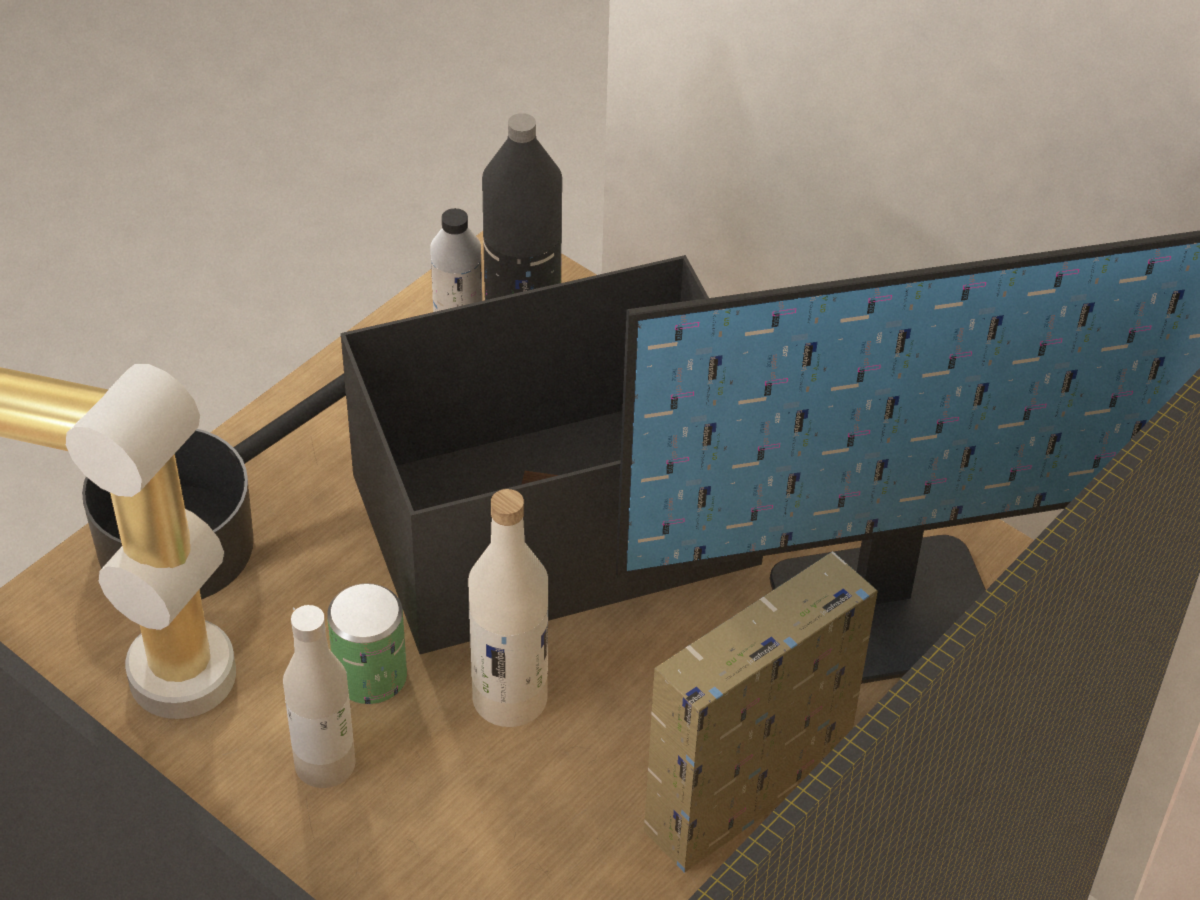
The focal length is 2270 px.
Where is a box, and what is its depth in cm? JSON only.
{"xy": [754, 708], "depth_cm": 203.9}
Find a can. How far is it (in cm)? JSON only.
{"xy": [369, 641], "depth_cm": 220.7}
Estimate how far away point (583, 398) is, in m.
2.525
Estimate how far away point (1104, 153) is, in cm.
235.7
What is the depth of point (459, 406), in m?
2.466
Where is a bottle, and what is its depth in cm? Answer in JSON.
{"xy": [521, 214], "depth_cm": 246.1}
